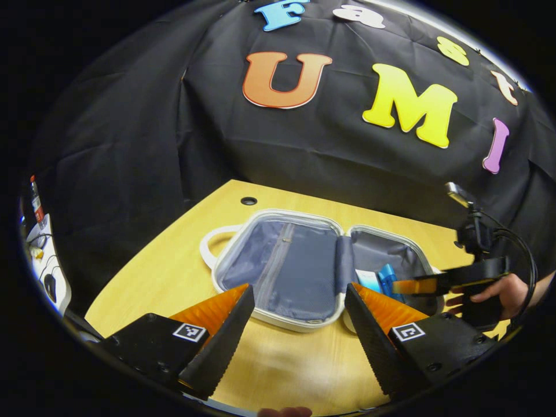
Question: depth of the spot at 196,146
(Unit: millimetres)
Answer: It's roughly 667 mm from the lens.

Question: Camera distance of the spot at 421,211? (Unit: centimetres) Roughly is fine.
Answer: About 58 cm.

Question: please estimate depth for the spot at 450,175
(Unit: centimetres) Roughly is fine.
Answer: Around 47 cm.

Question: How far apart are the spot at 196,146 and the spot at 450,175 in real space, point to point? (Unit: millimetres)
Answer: That's roughly 1020 mm.

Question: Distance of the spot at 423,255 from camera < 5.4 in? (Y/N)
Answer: N

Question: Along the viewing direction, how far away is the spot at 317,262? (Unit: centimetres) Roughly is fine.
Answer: I'd say 32 cm.

